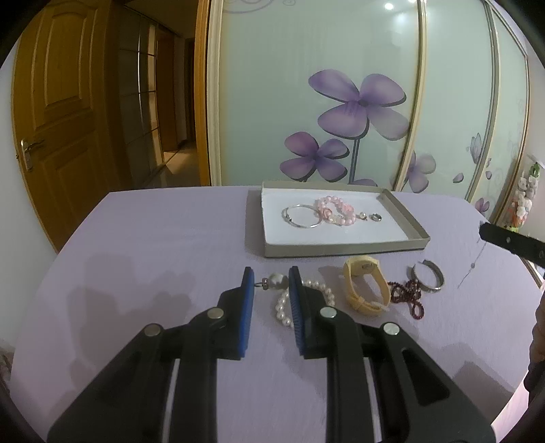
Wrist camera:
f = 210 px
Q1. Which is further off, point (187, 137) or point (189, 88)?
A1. Of the two, point (187, 137) and point (189, 88), the farther is point (187, 137).

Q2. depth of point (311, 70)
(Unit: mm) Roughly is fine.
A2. In camera coordinates, point (311, 70) has a depth of 574 millimetres.

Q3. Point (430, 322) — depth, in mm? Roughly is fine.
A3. The distance from the camera to point (430, 322) is 196 millimetres.

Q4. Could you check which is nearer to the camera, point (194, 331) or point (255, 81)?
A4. Of point (194, 331) and point (255, 81), nearest the camera position is point (194, 331).

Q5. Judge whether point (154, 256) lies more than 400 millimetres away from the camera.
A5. No.

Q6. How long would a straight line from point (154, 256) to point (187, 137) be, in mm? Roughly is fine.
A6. Measured in 3D, the distance from point (154, 256) to point (187, 137) is 3547 millimetres.

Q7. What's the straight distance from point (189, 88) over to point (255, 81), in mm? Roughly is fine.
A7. Point (255, 81) lies at a distance from point (189, 88) of about 2995 millimetres.

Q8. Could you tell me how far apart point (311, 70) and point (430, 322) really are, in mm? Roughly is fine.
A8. The actual distance between point (311, 70) and point (430, 322) is close to 764 millimetres.

